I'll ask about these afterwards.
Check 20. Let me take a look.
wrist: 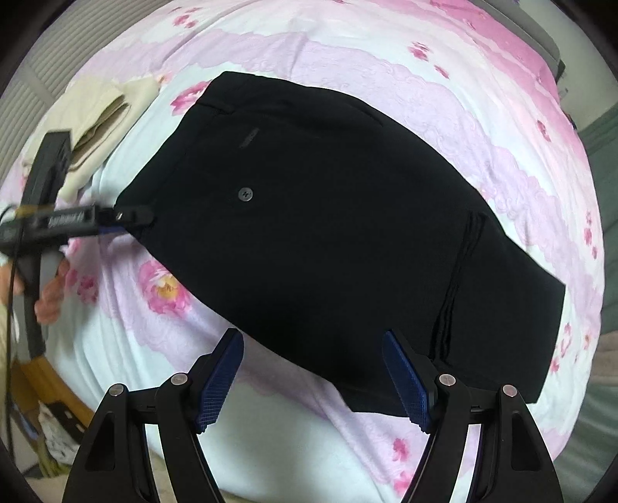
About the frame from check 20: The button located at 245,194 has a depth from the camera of nine inches.
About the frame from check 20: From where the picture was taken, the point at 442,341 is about eight inches away.
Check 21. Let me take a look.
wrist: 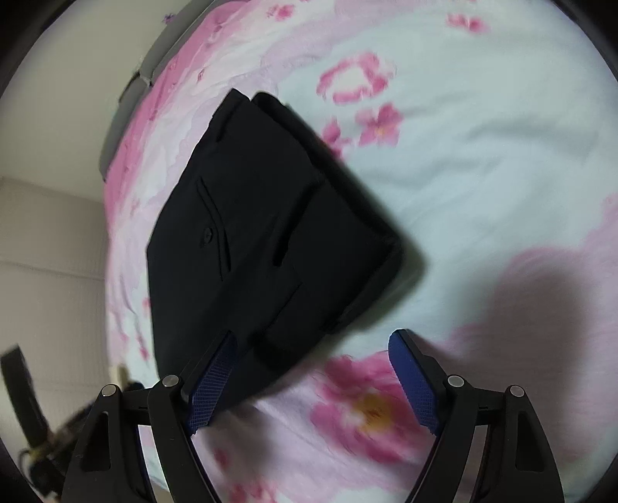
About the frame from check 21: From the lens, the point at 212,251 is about eight inches away.
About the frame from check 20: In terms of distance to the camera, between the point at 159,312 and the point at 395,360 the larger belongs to the point at 159,312.
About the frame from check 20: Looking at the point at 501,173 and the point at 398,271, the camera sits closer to the point at 398,271.
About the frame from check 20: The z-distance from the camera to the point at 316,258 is nine inches.
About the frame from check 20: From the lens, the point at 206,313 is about eight inches away.
